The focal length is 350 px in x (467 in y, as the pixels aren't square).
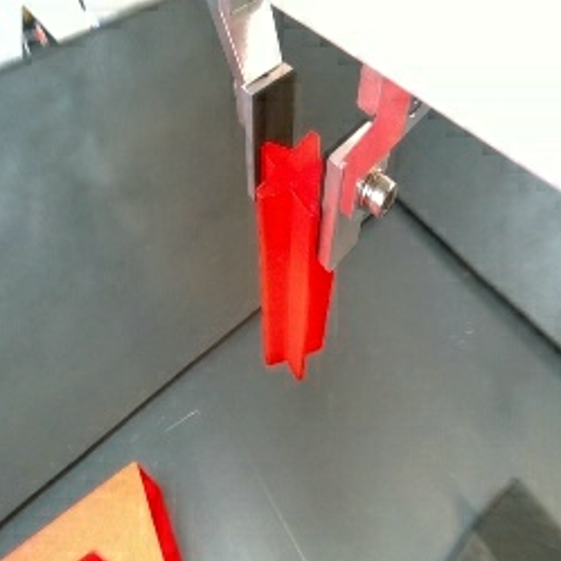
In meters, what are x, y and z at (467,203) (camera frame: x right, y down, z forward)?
(0.185, -0.057, 0.349)

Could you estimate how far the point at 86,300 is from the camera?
266mm

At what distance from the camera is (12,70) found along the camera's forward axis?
240mm

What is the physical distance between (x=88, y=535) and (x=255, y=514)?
0.109 metres

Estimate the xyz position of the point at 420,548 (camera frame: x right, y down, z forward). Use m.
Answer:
(0.098, 0.141, 0.244)

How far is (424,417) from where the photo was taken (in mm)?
286

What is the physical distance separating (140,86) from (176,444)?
214 millimetres

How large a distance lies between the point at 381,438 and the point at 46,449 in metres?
0.258

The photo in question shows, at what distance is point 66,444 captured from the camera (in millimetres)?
266

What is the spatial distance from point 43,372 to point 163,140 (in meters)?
0.160

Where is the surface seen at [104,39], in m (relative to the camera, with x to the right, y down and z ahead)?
(-0.132, -0.136, 0.262)

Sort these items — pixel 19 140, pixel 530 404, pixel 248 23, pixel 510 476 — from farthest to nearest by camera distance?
pixel 530 404, pixel 510 476, pixel 19 140, pixel 248 23

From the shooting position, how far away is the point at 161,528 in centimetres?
22.3

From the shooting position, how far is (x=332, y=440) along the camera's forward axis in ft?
0.919

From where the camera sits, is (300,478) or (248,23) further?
(300,478)

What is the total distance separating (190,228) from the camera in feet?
0.975

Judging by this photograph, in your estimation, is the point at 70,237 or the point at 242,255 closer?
the point at 70,237

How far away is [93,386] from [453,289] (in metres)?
0.328

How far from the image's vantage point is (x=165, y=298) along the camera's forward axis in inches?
11.50

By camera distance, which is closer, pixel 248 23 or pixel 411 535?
pixel 248 23

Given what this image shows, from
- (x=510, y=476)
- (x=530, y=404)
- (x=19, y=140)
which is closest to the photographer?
(x=19, y=140)

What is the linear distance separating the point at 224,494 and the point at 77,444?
0.118 metres

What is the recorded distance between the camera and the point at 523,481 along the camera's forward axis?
0.262m
